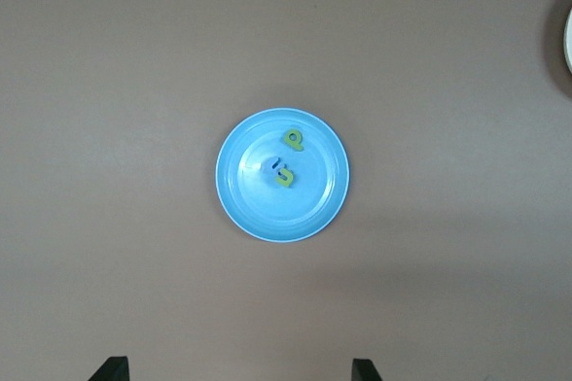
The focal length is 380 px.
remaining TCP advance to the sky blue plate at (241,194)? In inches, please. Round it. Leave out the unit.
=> 17
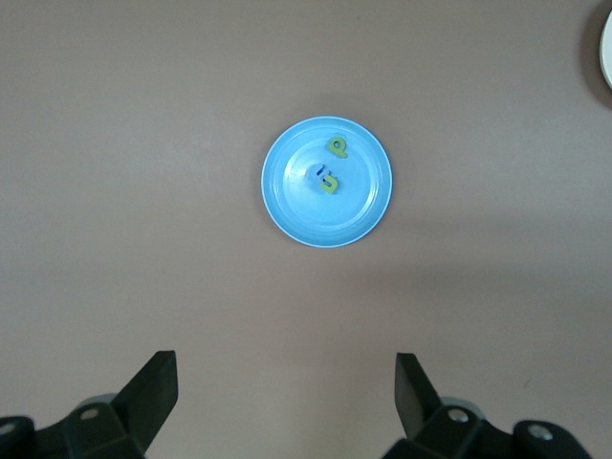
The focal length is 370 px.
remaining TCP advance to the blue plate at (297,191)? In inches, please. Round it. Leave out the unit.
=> 17
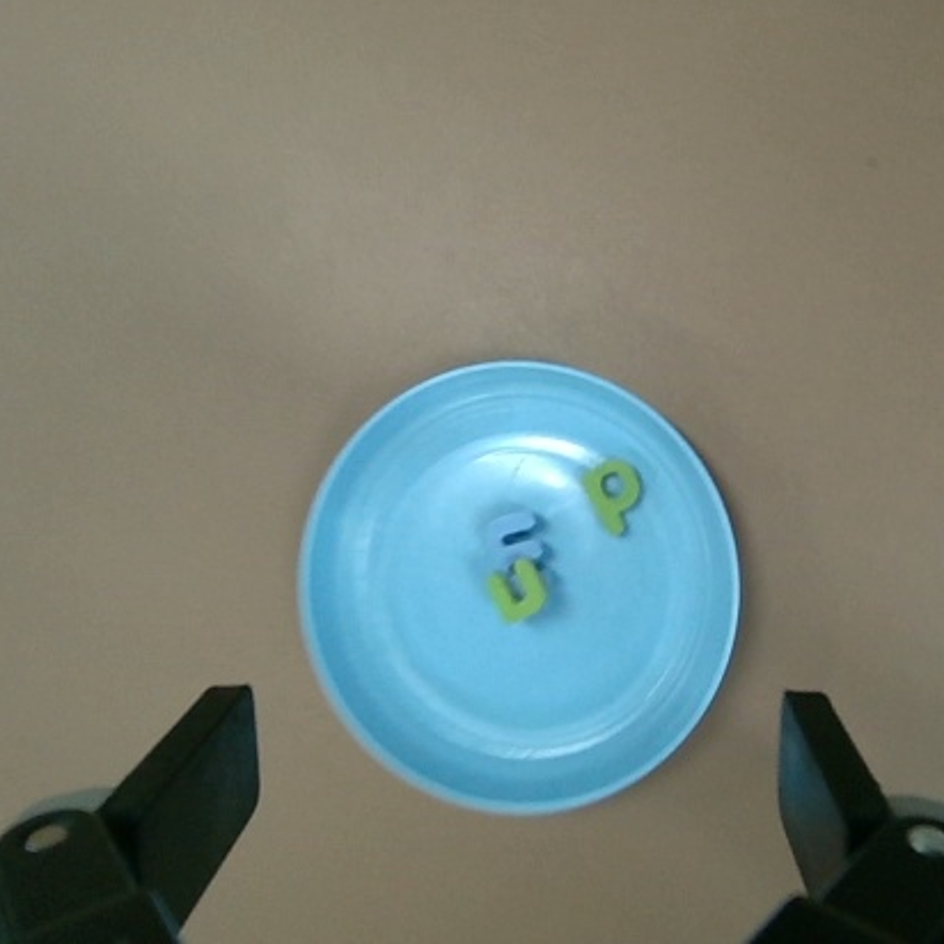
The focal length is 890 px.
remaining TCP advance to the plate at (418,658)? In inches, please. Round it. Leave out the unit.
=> 10
